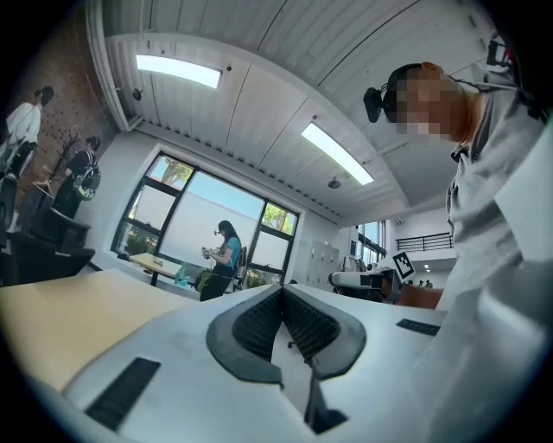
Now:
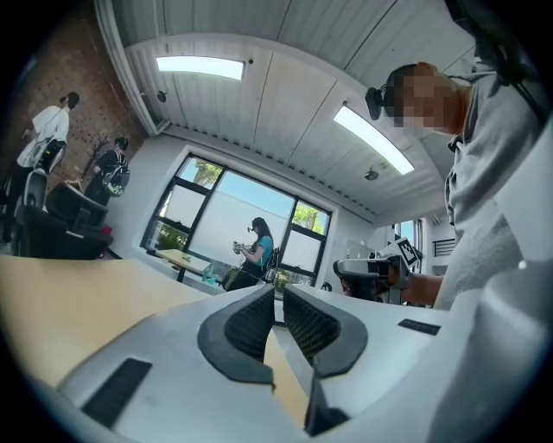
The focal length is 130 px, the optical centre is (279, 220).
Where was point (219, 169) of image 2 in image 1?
[190, 168]
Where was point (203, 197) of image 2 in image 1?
[173, 198]
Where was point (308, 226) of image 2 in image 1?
[278, 225]
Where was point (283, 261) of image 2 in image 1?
[253, 261]
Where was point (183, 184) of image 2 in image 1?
[153, 184]
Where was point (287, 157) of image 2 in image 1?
[258, 161]
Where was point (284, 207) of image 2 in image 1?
[254, 208]
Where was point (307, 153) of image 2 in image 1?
[276, 159]
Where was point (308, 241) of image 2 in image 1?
[276, 241]
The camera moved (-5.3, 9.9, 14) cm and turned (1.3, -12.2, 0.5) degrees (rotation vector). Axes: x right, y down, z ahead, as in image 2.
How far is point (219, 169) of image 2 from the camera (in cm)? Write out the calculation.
Same point in image 1: (190, 168)
Lens distortion: too large to triangulate
Depth by eye ≈ 253.7 cm
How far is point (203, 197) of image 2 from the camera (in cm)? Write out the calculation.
Same point in image 1: (173, 198)
Lens distortion: too large to triangulate
Depth by eye ≈ 234.3 cm
